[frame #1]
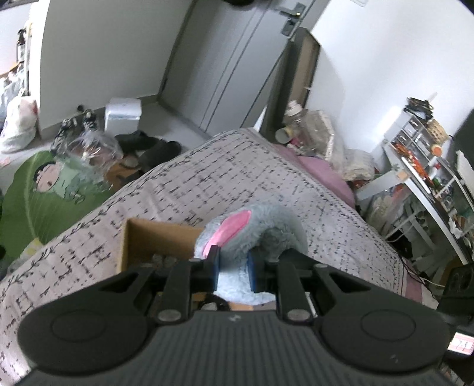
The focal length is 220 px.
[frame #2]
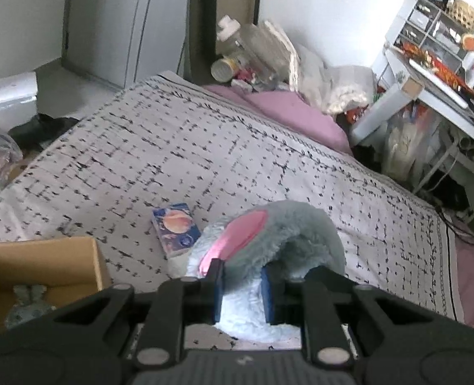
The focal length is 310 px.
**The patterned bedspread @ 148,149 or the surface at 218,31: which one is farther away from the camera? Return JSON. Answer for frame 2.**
{"answer": "surface at 218,31"}

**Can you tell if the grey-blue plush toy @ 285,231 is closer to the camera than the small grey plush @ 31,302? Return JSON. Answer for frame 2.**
{"answer": true}

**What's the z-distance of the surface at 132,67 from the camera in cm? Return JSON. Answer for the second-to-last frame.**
{"answer_cm": 107.7}

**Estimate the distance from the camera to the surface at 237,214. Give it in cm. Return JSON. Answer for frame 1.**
{"answer_cm": 15.3}

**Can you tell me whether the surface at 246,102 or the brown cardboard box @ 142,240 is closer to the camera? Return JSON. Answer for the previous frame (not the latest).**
{"answer": "brown cardboard box @ 142,240"}

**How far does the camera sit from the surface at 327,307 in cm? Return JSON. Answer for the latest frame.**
{"answer_cm": 8.1}

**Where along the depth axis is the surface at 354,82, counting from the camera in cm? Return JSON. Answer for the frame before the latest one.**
{"answer_cm": 85.6}

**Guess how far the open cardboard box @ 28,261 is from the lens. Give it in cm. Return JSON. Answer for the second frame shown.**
{"answer_cm": 25.2}

